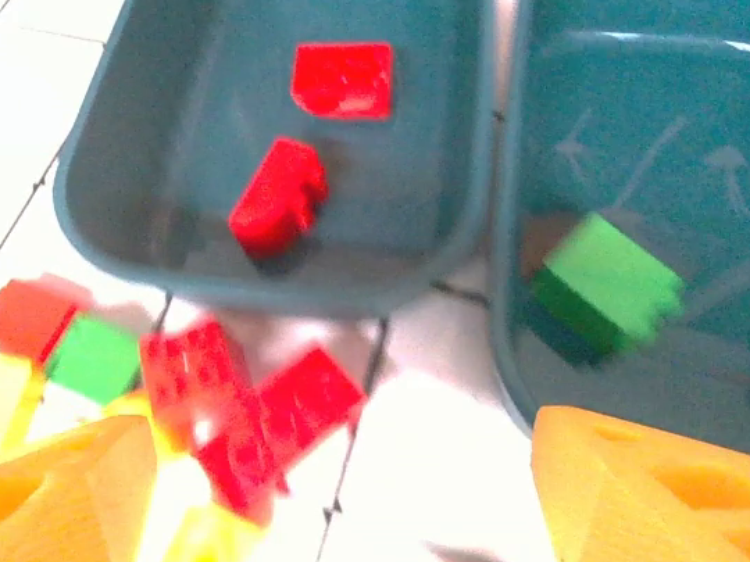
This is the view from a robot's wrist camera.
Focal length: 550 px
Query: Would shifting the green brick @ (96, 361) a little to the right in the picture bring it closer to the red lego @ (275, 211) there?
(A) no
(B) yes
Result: B
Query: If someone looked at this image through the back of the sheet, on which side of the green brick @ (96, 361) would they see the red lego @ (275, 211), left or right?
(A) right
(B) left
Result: B
